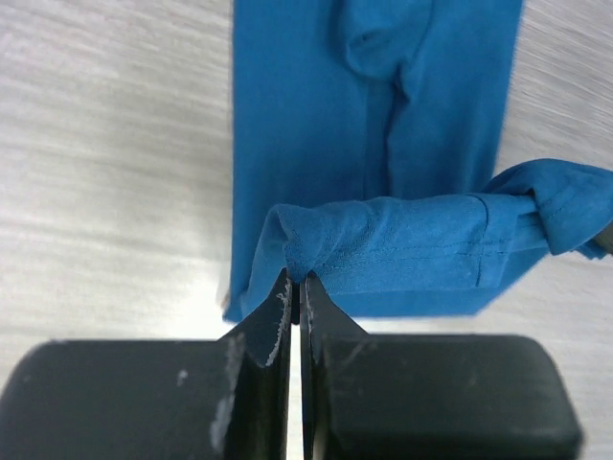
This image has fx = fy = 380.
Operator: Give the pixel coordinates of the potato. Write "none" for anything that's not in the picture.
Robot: none
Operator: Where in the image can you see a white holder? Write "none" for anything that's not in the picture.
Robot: none
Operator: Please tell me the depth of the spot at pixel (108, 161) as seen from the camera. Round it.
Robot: 23 centimetres
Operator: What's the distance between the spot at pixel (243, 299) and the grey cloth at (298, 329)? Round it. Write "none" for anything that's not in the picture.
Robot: none
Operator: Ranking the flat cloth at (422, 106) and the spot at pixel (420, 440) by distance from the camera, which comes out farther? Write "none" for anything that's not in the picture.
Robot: the flat cloth at (422, 106)
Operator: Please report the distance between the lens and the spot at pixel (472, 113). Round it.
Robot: 28 centimetres
